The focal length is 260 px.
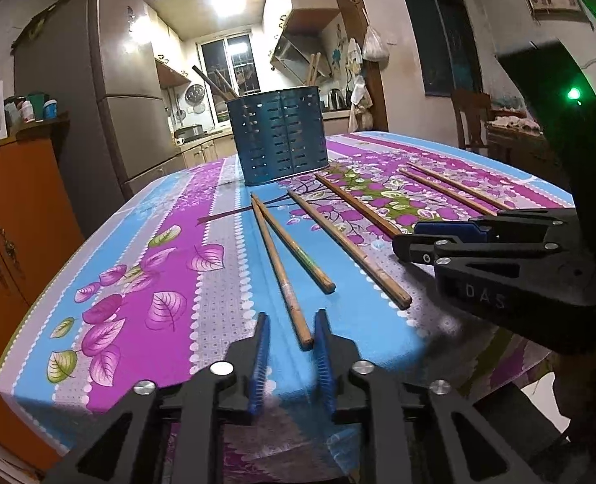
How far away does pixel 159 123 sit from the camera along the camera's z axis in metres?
1.06

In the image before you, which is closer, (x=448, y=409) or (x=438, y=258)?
(x=448, y=409)

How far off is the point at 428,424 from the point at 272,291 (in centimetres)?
12.6

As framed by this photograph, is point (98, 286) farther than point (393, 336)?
Yes

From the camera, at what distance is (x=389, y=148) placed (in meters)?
0.51

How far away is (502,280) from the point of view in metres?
0.08

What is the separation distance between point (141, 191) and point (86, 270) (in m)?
0.44

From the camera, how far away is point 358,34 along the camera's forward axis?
127.7 centimetres

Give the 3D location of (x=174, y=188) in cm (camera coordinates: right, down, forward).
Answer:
(-27.5, -12.2, 52.4)

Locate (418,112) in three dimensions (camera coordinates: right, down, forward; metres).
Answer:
(0.851, -0.910, 1.507)

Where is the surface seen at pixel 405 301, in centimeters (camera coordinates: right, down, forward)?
(5.9, 3.2, 13.1)

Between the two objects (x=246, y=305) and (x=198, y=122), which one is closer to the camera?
(x=246, y=305)

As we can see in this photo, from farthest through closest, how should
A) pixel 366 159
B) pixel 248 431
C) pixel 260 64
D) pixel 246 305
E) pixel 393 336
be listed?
pixel 260 64, pixel 366 159, pixel 246 305, pixel 393 336, pixel 248 431

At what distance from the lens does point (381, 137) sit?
678 mm

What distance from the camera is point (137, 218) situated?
15.26 inches

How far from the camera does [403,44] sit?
1.26 m

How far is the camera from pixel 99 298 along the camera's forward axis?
7.37 inches

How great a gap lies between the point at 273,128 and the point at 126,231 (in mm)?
277

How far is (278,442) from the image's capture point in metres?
0.08

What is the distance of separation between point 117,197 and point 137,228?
2.186 ft

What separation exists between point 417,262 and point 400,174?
229 mm

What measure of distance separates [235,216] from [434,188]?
239mm

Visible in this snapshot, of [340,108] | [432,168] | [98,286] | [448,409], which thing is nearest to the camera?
[448,409]
